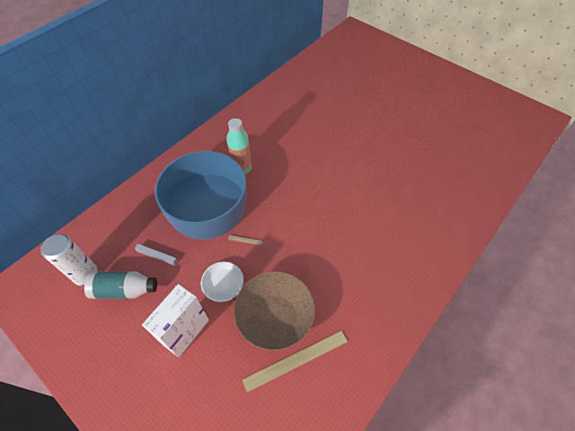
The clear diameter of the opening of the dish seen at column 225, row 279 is 8.3cm.
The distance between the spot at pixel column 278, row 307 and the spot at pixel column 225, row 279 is 12.6cm.
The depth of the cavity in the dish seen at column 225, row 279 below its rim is 1.5cm.
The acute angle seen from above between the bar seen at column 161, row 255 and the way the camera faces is 69°.
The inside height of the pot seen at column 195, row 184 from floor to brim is 7.6cm.
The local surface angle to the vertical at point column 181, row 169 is 4°.
